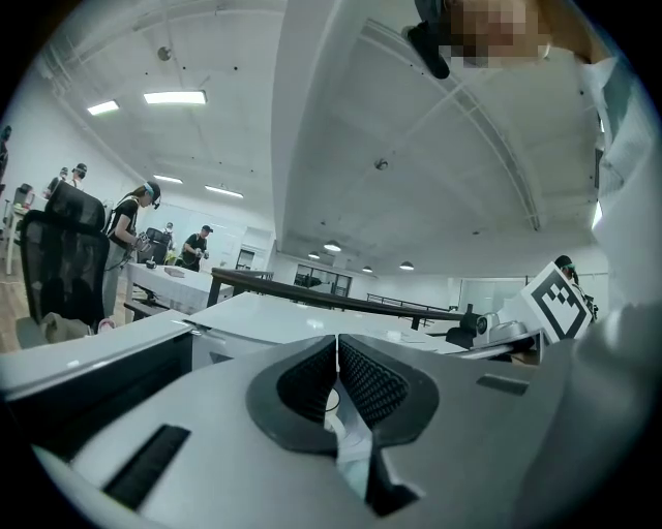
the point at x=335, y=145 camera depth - 242 cm
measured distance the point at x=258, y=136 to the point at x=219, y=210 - 278 cm
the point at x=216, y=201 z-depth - 412 cm
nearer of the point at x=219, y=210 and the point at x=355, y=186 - The point at x=355, y=186
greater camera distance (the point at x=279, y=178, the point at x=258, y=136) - The point at x=258, y=136
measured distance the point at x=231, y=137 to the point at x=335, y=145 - 228 cm
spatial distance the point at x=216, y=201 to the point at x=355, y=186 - 426 cm
